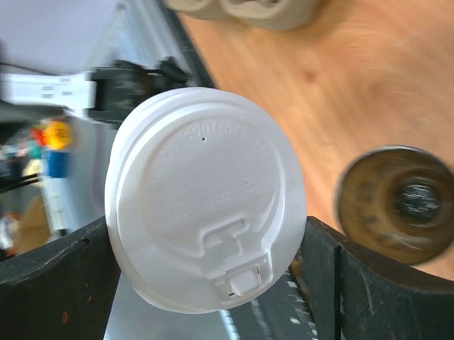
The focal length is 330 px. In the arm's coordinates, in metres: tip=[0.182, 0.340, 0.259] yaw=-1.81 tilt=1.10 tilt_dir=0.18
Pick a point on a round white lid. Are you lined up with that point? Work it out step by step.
Round white lid: at (205, 199)
Spot straight below the gripper: (212, 219)
Offset right in the picture: about 0.016 m (measured in the arm's xy plane; from this camera angle, the point appears left of the landing spot)
Offset up in the picture: about 0.009 m
Picture right, in the arm's axes = (cos(yaw), sin(yaw)) = (cos(-1.81), sin(-1.81)) = (-0.237, -0.972)
Picture up, in the arm's axes = (-sin(yaw), cos(yaw)) = (0.972, -0.237)
Move = offset right * picture right + offset up * picture up = 0.016 * (-0.237, -0.972) + 0.009 * (0.972, -0.237) = (0.005, -0.018) m
Target = tip + move = (0.182, 0.340) + (0.005, -0.018) = (0.187, 0.322) m
Distance to move = sqrt(0.005^2 + (-0.018)^2) = 0.019 m
Lined up (within 0.02 m)? 0.019 < 0.02, so yes
